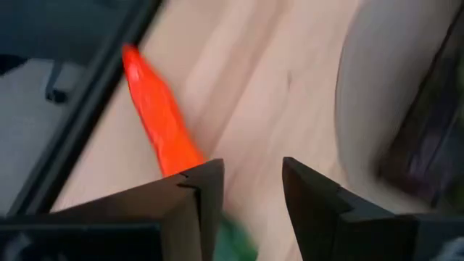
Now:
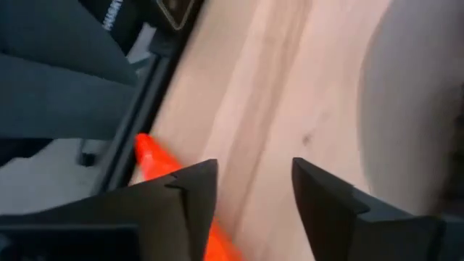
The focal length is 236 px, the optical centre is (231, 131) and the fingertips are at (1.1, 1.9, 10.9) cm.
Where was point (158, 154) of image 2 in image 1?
[145, 70]
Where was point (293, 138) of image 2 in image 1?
[279, 76]
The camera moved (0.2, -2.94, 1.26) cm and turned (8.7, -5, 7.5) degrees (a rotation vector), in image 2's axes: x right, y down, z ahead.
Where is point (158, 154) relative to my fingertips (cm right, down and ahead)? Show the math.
In image 1: (145, 70)
Lens distortion: small
Without the rotation = (145, 70) rotated by (-8.7, 5, -7.5) degrees = (165, 118)
Parallax in y = 118 - 154 = -36 px
Pixels from centre = 118 - 131 = -13 px
Depth = (focal length × move down - pixels from centre × move ahead) / parallax = (236 × (-2.94) - (-13) × 1.26) / (-36) = (-693.84 - (-16.38)) / (-36) = -677.46 / (-36) = 18.8 cm
Right of the camera = (x - centre x) × depth / focal length = (158 - 231) × 18.8 / 236 = -5.8 cm
Down from the camera = (y - centre y) × depth / focal length = (154 - 131) × 18.8 / 236 = 1.8 cm
Offset = (right, down, depth) - fingertips = (-5.8, 1.8, 18.8) - (1.1, 1.9, 10.9) = (-6.9, -0.1, 7.9) cm
If I closed now, would that point be between the fingertips? no
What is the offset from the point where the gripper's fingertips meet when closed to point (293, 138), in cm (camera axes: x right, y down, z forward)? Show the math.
In image 1: (279, 76)
Lens distortion: small
Without the rotation = (279, 76) rotated by (-8.7, 5, -7.5) degrees = (294, 105)
Parallax in y = 105 - 138 = -33 px
Pixels from centre = 105 - 131 = -26 px
Depth = (focal length × move down - pixels from centre × move ahead) / parallax = (236 × (-2.94) - (-26) × 1.26) / (-33) = (-693.84 - (-32.76)) / (-33) = -661.08 / (-33) = 20.0 cm
Right of the camera = (x - centre x) × depth / focal length = (293 - 231) × 20.0 / 236 = 5.3 cm
Down from the camera = (y - centre y) × depth / focal length = (138 - 131) × 20.0 / 236 = 0.6 cm
Offset = (right, down, depth) - fingertips = (5.3, 0.6, 20.0) - (1.1, 1.9, 10.9) = (4.2, -1.3, 9.1) cm
If I closed now, would that point be between the fingertips? no
